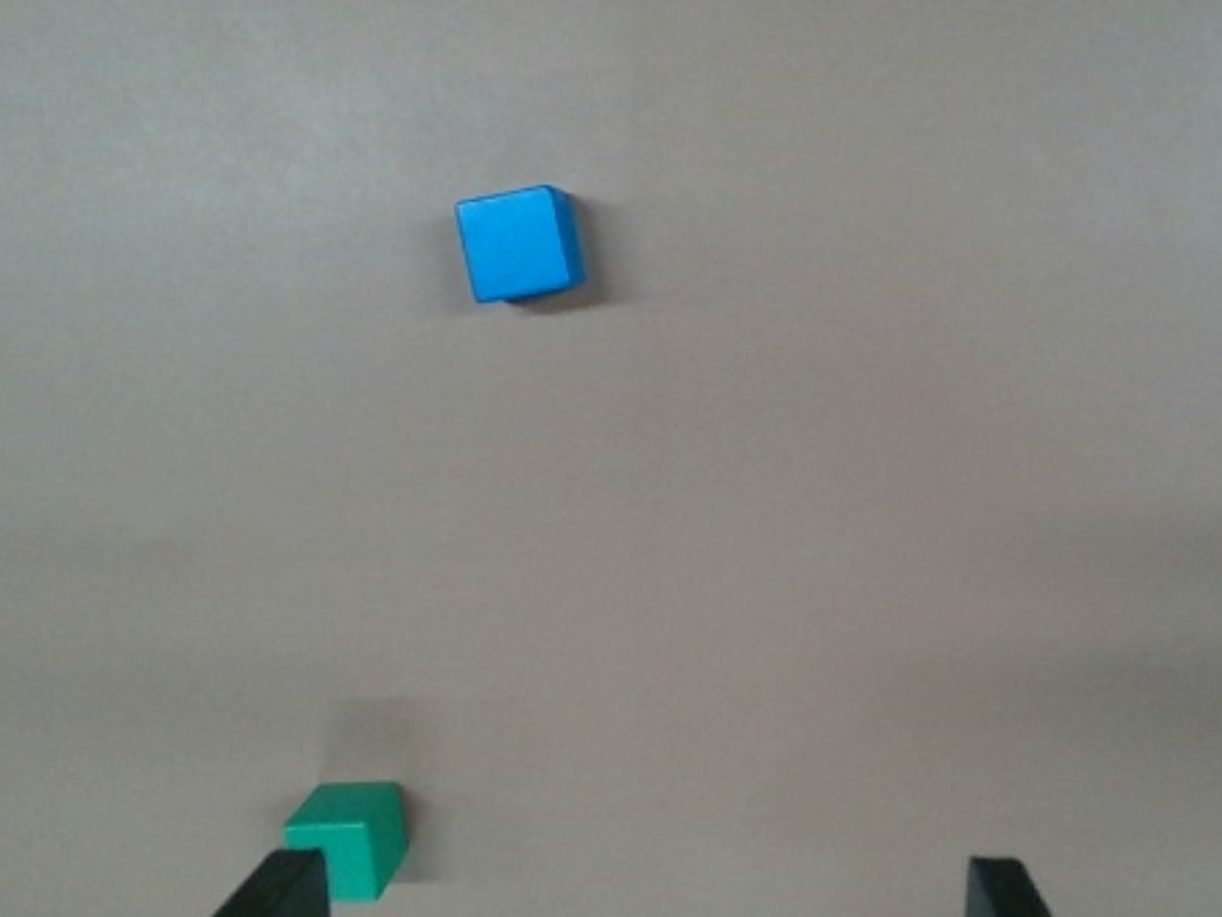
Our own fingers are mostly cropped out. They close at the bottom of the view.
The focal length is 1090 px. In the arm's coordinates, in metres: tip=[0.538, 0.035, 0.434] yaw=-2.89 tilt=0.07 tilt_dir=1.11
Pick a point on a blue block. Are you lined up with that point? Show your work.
Blue block: pixel (519, 239)
Where the gripper would land: (739, 464)
Offset right in the picture ≈ -0.104 m
Offset up in the picture ≈ 0.119 m
Picture right, in the arm's axes = (cos(yaw), sin(yaw)) = (cos(-2.89), sin(-2.89)) = (-0.969, -0.249)
Picture up, in the arm's axes = (-sin(yaw), cos(yaw)) = (0.249, -0.969)
Move = offset right × picture right + offset up × picture up = -0.104 × (-0.969, -0.249) + 0.119 × (0.249, -0.969) = (0.130, -0.089) m
Goal = tip + move = (0.538, 0.035) + (0.130, -0.089) = (0.668, -0.054) m
Distance to move = √(0.130² + (-0.089)²) = 0.158 m
Lined up (within 0.02 m)? 0.158 ≥ 0.02, so no
